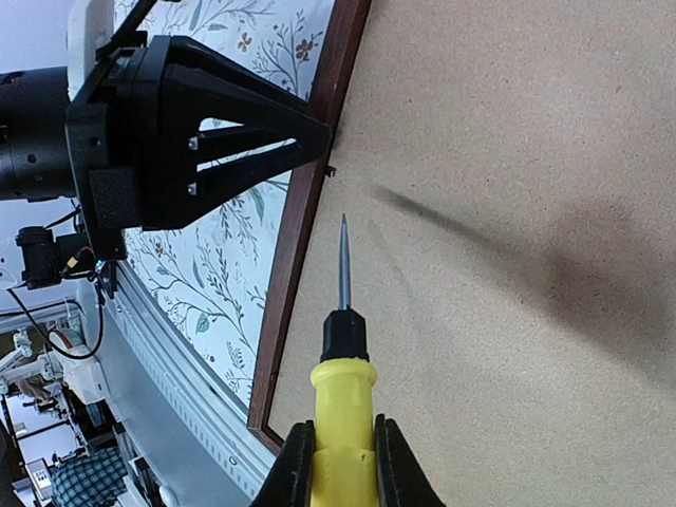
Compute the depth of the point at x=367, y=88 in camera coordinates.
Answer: The depth is 152 mm.
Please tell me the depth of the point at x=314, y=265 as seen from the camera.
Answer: That's 189 mm.
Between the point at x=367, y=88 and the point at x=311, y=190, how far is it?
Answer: About 58 mm apart.
